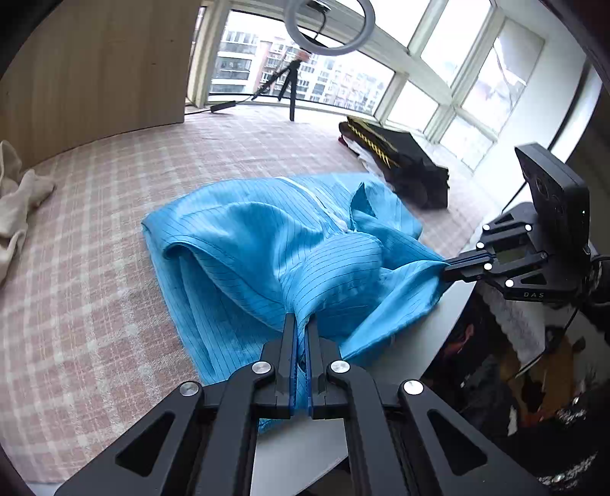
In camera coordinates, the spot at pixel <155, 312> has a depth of 7.0 inches.
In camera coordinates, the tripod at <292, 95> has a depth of 21.6 inches.
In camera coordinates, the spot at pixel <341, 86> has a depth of 30.1 inches.
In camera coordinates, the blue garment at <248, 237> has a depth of 6.7 inches.
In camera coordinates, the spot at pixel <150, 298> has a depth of 7.2 inches.
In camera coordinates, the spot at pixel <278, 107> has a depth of 26.0 inches.
